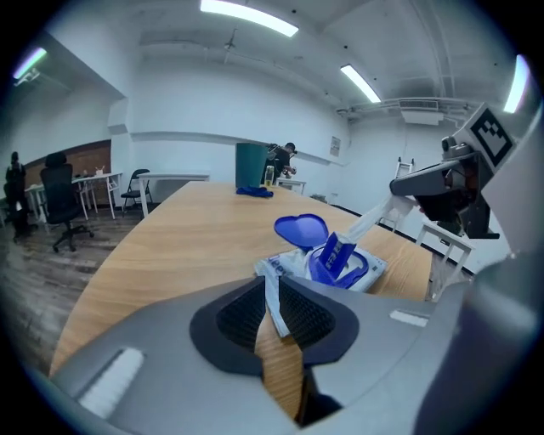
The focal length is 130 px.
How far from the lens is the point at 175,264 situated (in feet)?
0.499

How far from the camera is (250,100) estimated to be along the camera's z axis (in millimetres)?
2079

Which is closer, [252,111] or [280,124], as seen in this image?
[252,111]

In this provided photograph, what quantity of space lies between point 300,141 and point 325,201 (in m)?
1.908

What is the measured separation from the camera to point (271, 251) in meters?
0.227

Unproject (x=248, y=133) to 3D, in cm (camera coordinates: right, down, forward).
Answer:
(-46.0, -163.9, 235.6)

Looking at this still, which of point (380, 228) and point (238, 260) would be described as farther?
point (380, 228)

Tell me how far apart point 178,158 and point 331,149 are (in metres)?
3.898

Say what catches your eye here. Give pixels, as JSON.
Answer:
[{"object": "white wipe", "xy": [371, 223]}]

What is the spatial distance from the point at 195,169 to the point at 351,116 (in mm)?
4739

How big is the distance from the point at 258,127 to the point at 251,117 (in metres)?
0.263

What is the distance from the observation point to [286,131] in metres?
2.643

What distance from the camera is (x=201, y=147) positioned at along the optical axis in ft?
7.026

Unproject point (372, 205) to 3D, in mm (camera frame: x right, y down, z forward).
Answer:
(2878, -240, 3071)

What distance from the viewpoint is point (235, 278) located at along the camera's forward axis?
0.155 metres

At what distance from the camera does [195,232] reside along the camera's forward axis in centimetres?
24.4

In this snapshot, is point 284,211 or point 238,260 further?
point 284,211

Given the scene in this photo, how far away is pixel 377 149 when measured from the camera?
9.160 ft
